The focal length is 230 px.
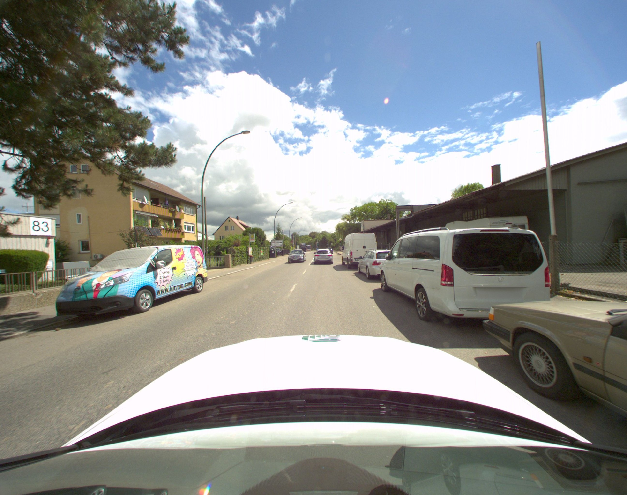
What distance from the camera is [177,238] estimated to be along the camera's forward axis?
34.1 m

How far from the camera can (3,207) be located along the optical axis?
753cm

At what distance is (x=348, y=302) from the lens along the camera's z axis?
648cm

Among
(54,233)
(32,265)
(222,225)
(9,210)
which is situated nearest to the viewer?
(9,210)

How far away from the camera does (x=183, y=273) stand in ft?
26.6

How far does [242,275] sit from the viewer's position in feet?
46.6

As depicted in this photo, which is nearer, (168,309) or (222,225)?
(168,309)

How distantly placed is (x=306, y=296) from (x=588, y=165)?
620 inches

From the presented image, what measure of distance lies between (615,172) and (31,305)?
24472 millimetres

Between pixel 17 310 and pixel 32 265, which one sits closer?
pixel 17 310

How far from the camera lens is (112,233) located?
2441 centimetres

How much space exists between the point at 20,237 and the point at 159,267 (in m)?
17.3

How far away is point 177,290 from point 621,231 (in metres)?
20.4

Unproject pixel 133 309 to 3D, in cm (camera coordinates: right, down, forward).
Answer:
(-478, 161, 607)

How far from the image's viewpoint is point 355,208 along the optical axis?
77701 millimetres

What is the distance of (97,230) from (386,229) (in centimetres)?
3868

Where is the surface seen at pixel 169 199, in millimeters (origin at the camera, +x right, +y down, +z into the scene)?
(-20978, -6534, 33124)

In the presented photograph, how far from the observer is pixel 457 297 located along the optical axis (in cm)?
405

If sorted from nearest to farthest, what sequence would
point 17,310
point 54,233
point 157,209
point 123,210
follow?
point 17,310 → point 54,233 → point 123,210 → point 157,209

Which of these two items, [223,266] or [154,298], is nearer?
[154,298]

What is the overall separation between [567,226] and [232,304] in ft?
54.0

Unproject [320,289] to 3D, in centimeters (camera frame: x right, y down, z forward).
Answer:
(10, 155, 855)

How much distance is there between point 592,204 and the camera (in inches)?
466
